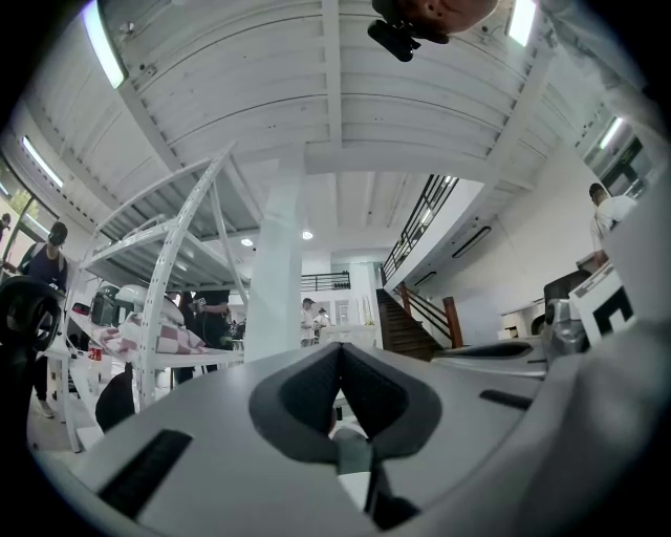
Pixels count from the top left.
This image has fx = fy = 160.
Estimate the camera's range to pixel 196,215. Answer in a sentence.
The distance between the lens and pixel 196,215 is 0.871 m.
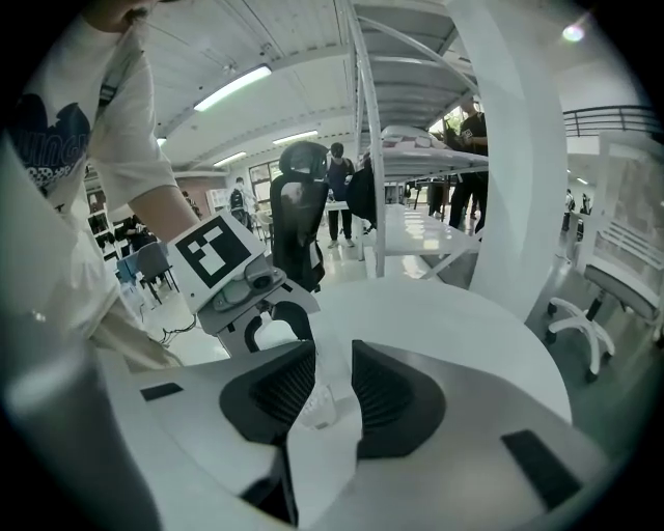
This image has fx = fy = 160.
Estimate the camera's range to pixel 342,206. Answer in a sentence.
The distance between the lens and pixel 342,206 is 1.836 m.
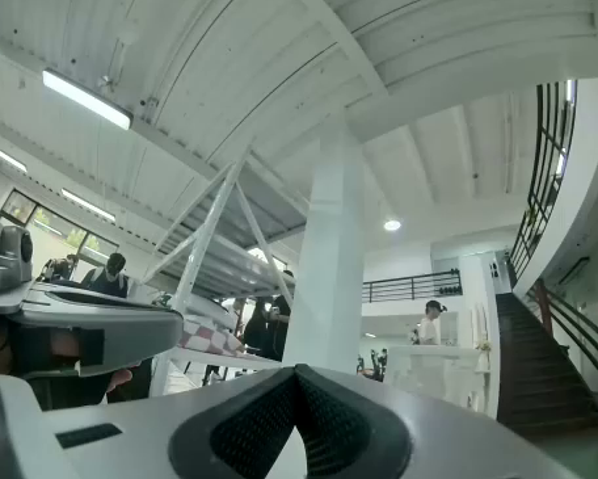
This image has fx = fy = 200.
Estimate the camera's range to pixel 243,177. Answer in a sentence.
The distance between the lens and pixel 243,177 is 1.005 m.
